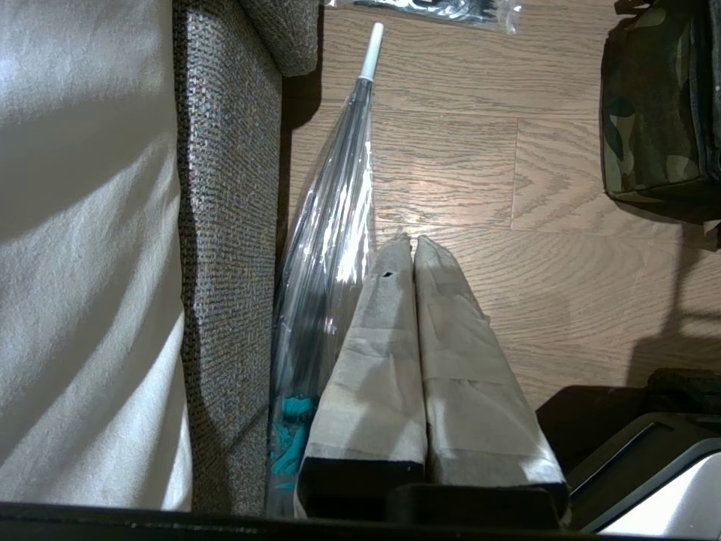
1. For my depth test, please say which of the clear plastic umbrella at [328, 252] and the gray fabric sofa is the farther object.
the clear plastic umbrella
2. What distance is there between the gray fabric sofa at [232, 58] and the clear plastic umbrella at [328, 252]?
26.0 cm
